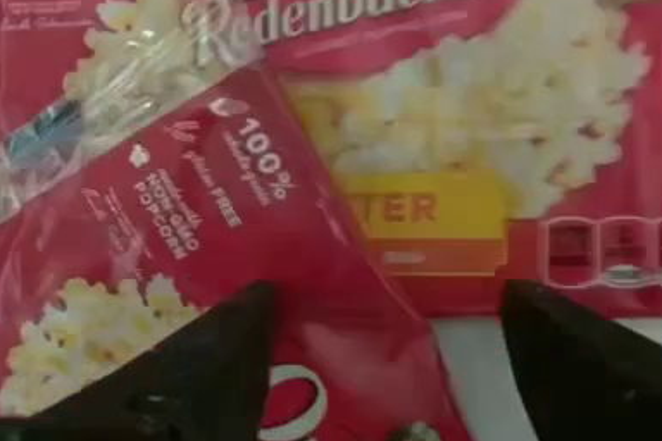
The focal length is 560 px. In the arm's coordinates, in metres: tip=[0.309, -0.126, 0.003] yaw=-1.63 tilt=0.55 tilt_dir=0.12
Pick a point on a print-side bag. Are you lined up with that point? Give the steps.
Print-side bag: pixel (47, 260)
Going straight down, the gripper lands at: (385, 301)
Offset right in the picture ~ -0.065 m
Offset up in the picture ~ 0.007 m
Picture right, in the arm's axes = (cos(yaw), sin(yaw)) = (cos(-1.63), sin(-1.63)) = (-0.059, -0.998)
Picture up, in the arm's axes = (-sin(yaw), cos(yaw)) = (0.998, -0.059)
Move = offset right * picture right + offset up * picture up = -0.065 * (-0.059, -0.998) + 0.007 * (0.998, -0.059) = (0.011, 0.064) m
New position = tip + move = (0.309, -0.126) + (0.011, 0.064) = (0.320, -0.062) m
Distance to move = sqrt(0.011**2 + 0.064**2) = 0.065 m
Lined up (within 0.02 m)? 0.065 >= 0.02, so no
